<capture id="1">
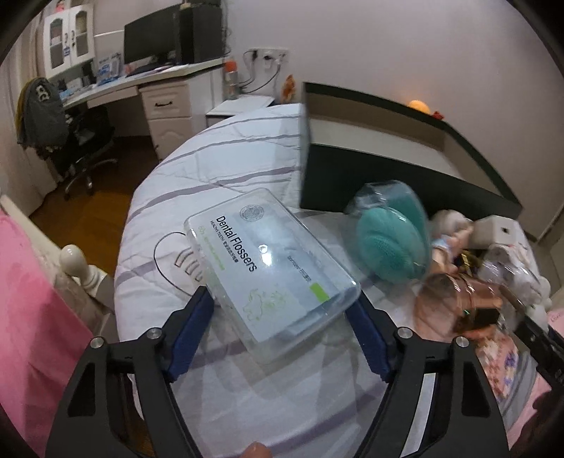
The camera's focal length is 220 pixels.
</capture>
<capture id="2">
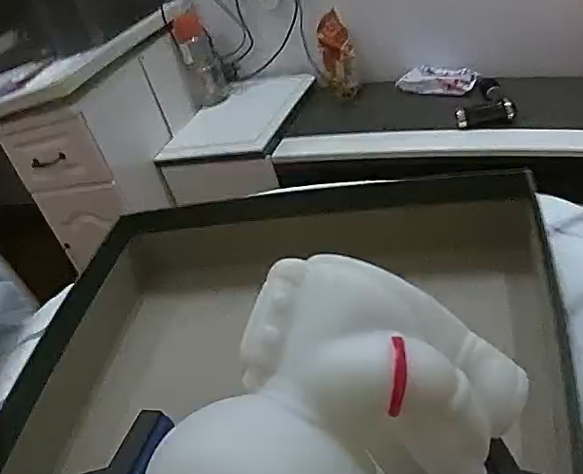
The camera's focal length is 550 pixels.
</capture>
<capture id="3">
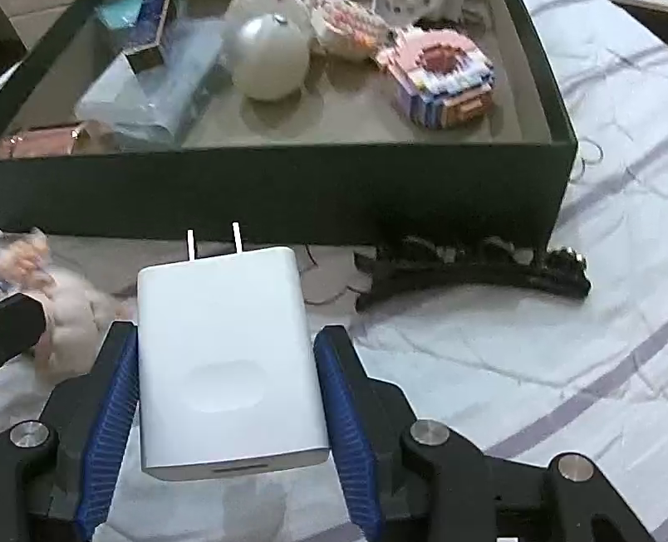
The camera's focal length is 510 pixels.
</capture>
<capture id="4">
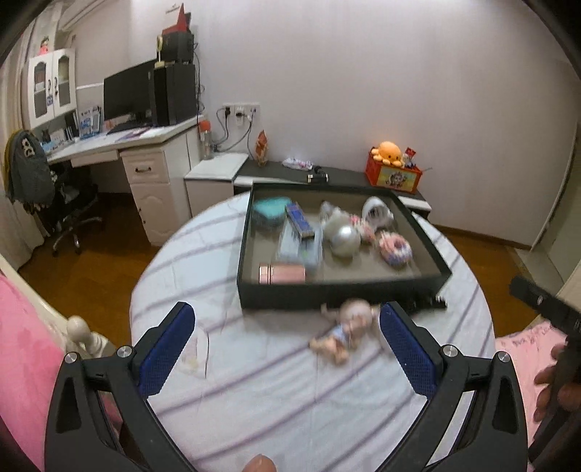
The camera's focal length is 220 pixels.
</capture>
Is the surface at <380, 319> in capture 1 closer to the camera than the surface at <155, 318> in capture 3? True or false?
True.

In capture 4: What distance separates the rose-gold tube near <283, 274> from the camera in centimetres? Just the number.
24.7

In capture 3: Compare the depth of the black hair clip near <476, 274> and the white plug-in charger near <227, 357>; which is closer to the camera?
white plug-in charger

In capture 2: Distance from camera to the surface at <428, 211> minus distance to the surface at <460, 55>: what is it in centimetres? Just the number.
-96.1

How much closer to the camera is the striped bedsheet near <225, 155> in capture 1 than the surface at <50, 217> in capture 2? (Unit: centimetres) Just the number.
112.8

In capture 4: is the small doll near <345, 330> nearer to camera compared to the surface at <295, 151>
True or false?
True.

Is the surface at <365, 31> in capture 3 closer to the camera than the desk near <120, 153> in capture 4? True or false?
True.

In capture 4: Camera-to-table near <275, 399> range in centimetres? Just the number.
17.6

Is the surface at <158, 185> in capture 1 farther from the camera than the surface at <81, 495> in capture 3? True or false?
True.

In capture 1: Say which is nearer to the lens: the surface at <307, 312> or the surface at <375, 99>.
surface at <307, 312>

